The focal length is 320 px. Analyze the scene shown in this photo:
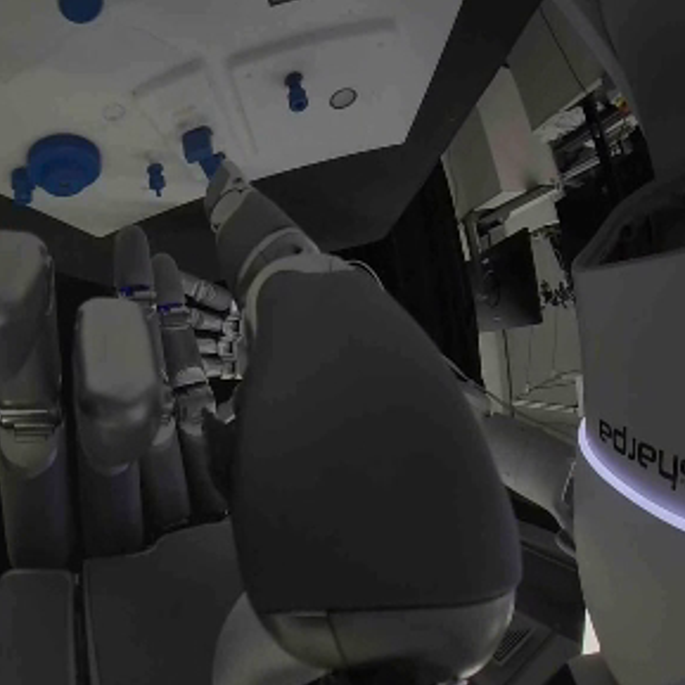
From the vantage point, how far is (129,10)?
0.10m

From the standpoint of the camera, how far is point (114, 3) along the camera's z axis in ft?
0.29

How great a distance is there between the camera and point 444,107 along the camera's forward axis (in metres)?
0.29

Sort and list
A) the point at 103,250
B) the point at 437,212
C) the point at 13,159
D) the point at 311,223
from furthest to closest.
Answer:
the point at 437,212, the point at 311,223, the point at 103,250, the point at 13,159

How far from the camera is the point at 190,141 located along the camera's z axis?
197mm

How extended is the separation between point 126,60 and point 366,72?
0.535 ft

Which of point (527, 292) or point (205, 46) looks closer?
point (205, 46)

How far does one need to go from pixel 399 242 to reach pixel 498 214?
63.1cm

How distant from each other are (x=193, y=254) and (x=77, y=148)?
0.31 meters

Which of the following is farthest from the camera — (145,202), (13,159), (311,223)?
(311,223)

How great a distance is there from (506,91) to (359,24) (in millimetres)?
1586

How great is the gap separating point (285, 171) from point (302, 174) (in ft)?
0.08

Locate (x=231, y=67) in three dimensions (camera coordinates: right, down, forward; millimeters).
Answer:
(-61, -140, 164)

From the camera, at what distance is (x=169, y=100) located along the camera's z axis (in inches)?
6.48

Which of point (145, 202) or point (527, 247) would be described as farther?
point (527, 247)

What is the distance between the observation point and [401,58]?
208mm

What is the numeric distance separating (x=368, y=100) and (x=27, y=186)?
281 millimetres

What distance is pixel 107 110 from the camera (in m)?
0.14

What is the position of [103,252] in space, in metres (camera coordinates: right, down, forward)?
(-0.320, -0.101, 0.343)

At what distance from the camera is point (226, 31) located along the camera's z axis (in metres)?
0.14

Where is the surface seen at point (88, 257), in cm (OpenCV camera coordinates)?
(-34.2, -9.7, 33.7)

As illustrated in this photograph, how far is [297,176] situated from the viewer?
1.110ft

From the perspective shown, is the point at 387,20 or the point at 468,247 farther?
the point at 468,247
